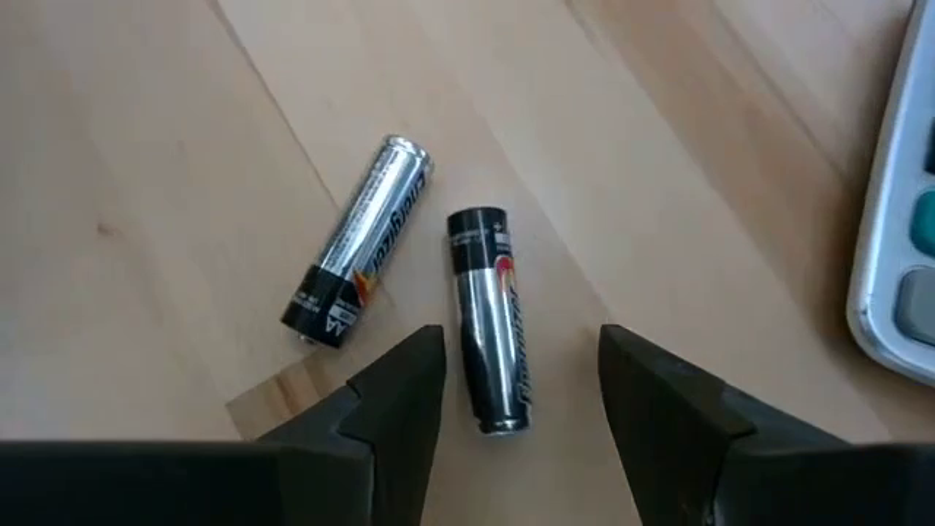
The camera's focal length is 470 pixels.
gap fingertips the grey calculator seen at (891, 300) (millimetres):
89
fingertips → the Energizer battery seen at (332, 294) (millimetres):
44
wrist cam up-down from the gripper axis to the black-and-silver battery seen at (478, 233) (millimetres; use signs: + is down):
-25
the black-and-silver battery seen at (478, 233) forward distance from tips along the approach axis (millimetres):
5
L/R offset from the gripper to the black-and-silver battery seen at (478, 233) (millimetres; positive means right):
-10
